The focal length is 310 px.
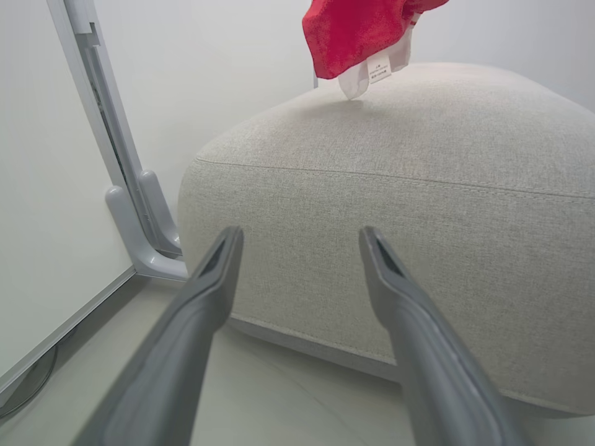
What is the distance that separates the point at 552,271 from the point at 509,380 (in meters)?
0.132

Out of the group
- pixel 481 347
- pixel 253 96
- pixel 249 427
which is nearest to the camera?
pixel 481 347

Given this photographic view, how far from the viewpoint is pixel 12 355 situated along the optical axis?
1.421ft

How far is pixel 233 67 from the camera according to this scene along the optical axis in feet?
2.717

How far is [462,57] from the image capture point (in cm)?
102.3

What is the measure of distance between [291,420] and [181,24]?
77.2 cm

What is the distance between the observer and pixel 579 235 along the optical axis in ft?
0.719

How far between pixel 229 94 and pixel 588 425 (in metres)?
0.963

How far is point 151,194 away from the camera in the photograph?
631mm

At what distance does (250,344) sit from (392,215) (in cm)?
37.8

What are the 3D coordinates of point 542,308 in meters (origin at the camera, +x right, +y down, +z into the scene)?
(0.206, 0.073, 0.243)

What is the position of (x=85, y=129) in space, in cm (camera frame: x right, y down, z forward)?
(-34.4, -15.2, 49.2)

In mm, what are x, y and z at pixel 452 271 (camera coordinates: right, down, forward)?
(138, 43, 264)

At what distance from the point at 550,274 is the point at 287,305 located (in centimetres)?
26.3

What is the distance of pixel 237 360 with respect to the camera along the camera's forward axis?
0.508 m

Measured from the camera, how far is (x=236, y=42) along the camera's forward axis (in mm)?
820

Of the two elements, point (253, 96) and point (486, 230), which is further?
point (253, 96)

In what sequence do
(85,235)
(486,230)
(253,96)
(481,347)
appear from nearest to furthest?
(486,230) < (481,347) < (85,235) < (253,96)

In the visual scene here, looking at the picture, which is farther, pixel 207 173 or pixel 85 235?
pixel 85 235

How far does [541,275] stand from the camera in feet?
0.767

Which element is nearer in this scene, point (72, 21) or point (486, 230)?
point (486, 230)

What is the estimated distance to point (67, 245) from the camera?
1.613 ft

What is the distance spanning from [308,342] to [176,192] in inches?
18.95
